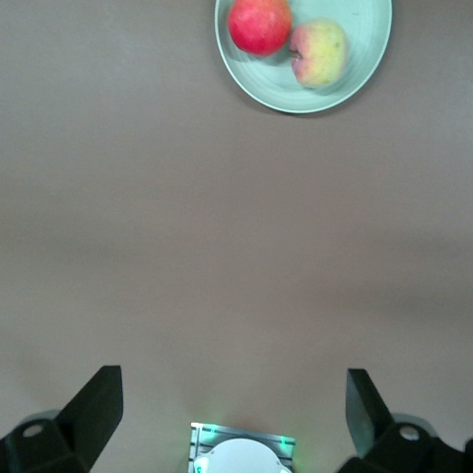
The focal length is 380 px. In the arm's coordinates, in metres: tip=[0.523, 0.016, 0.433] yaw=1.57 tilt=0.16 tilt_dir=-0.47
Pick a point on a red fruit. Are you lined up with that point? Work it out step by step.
Red fruit: at (258, 24)
Where the gripper would land: (273, 203)
Offset right in the picture ≈ -0.015 m
Offset up in the picture ≈ 0.232 m
Picture right, in the arm's axes = (cos(yaw), sin(yaw)) = (cos(1.57), sin(1.57)) = (0.001, 1.000)
Picture up, in the arm's axes = (-sin(yaw), cos(yaw)) = (-1.000, 0.001)
Move = offset right * picture right + offset up * picture up = -0.015 * (0.001, 1.000) + 0.232 * (-1.000, 0.001) = (-0.232, -0.015) m
New position = tip + move = (0.523, 0.016) + (-0.232, -0.015) = (0.291, 0.001) m
Distance to move = sqrt((-0.232)^2 + (-0.015)^2) = 0.232 m
Lined up (within 0.02 m)? 0.232 >= 0.02, so no
